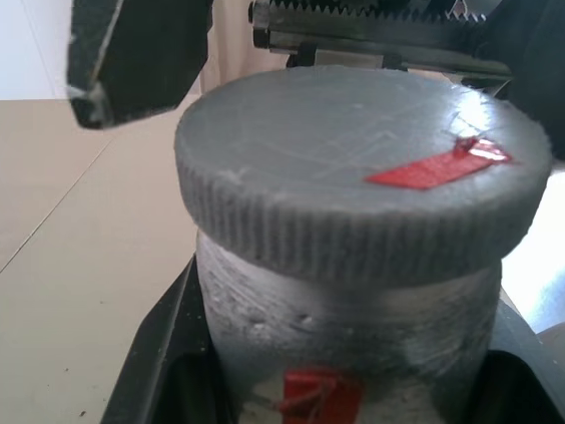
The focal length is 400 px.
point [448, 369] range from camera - 5.8 cm
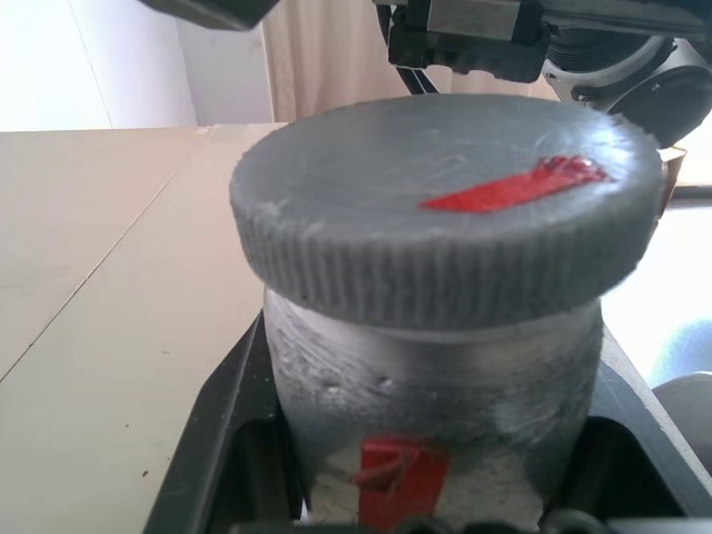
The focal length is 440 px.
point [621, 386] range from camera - 6.6 cm
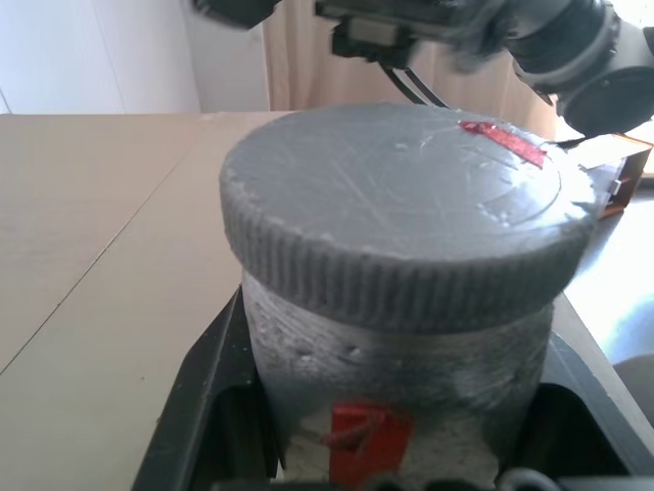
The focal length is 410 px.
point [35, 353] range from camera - 26.4 cm
